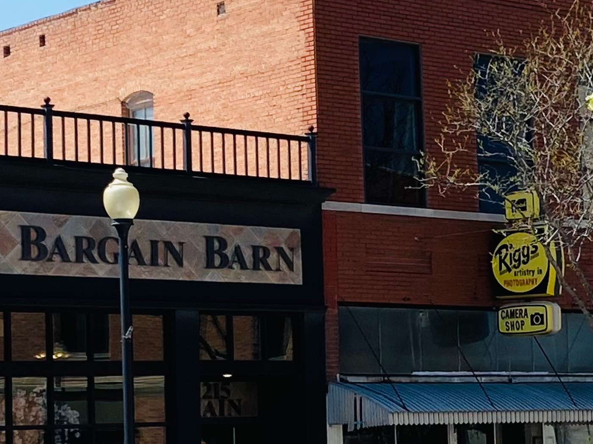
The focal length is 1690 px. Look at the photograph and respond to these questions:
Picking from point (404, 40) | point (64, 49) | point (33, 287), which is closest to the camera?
point (33, 287)

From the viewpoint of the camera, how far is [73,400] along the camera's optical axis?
2276cm

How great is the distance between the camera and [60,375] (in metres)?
22.6

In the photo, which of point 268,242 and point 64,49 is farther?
point 64,49

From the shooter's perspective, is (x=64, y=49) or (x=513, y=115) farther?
(x=64, y=49)

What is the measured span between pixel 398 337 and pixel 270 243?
2806 mm

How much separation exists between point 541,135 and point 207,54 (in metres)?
5.63

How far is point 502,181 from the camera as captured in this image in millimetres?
26641

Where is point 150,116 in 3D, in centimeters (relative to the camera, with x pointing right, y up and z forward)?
(-249, 182, 2948)

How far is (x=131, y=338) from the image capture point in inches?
802

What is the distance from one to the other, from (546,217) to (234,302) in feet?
15.8

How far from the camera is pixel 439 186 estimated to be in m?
26.2

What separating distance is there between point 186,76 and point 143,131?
156 cm

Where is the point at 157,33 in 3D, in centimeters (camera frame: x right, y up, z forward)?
(-234, 319, 2894)

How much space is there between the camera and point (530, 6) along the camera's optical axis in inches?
1091

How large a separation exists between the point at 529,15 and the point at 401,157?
3648 mm

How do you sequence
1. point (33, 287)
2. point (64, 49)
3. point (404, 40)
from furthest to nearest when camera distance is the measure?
point (64, 49) > point (404, 40) > point (33, 287)

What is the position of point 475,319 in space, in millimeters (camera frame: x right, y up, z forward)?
(2818, -1554, 26609)

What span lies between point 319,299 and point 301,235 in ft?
3.20

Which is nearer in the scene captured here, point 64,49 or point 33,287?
point 33,287

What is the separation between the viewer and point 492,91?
26.4 m

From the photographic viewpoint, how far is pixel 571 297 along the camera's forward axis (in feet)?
91.7

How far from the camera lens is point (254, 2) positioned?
86.7ft
